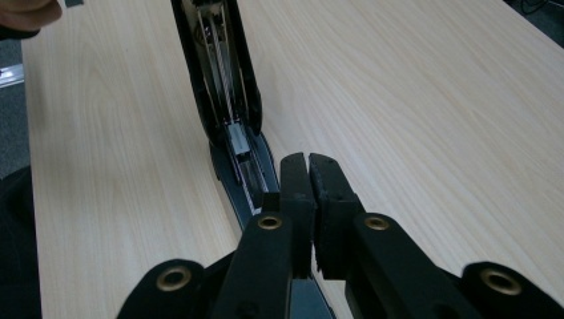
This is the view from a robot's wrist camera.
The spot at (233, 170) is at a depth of 24.7 cm.
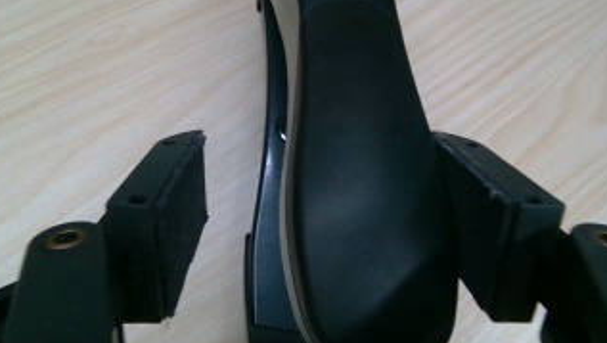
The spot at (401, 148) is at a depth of 9.7 cm.
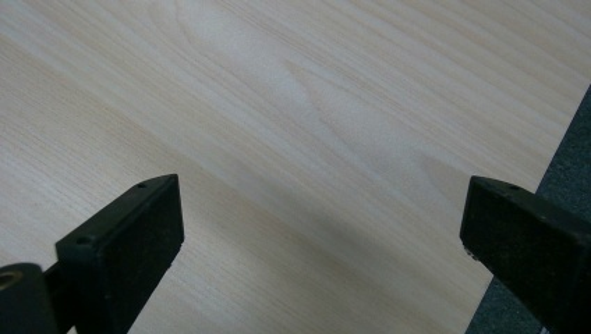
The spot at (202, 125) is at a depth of 15.1 cm.
